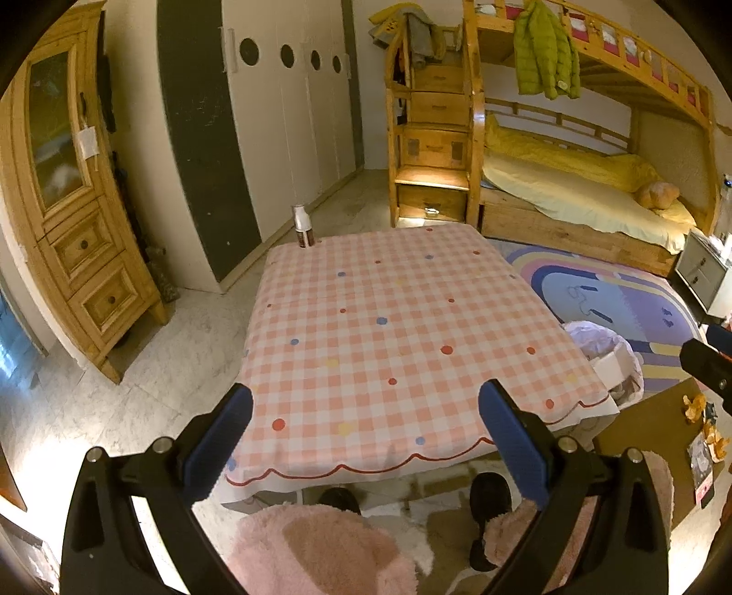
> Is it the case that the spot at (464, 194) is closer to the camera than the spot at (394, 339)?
No
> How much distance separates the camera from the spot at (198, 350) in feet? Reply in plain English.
Roughly 3.1 ft from the viewpoint.
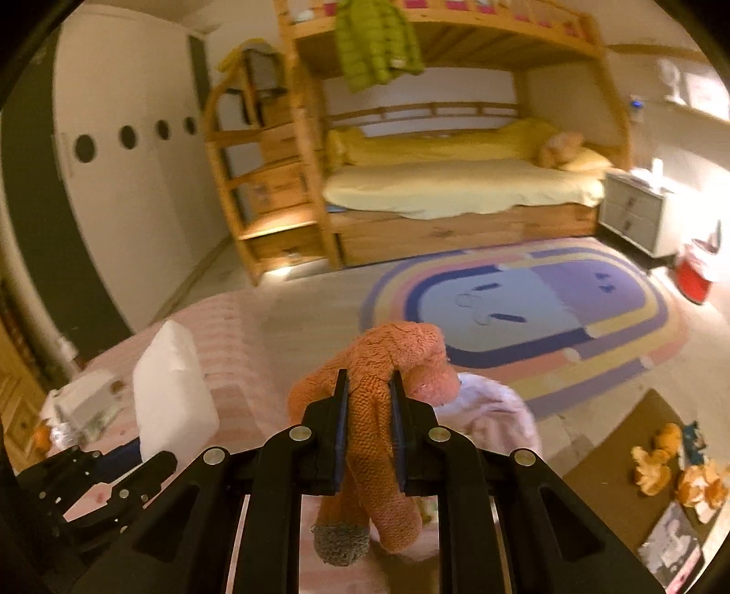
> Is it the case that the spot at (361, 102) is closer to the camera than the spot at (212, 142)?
No
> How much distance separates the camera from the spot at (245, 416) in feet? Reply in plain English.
Roughly 0.9 ft from the viewpoint.
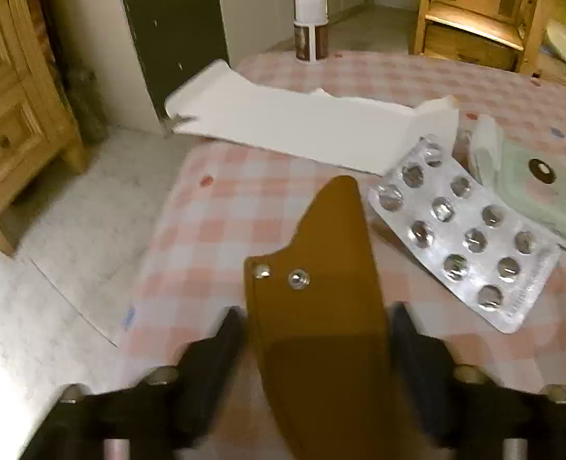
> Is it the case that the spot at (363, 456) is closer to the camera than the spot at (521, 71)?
Yes
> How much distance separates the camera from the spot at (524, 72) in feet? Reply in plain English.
Roughly 2.8 ft from the viewpoint.
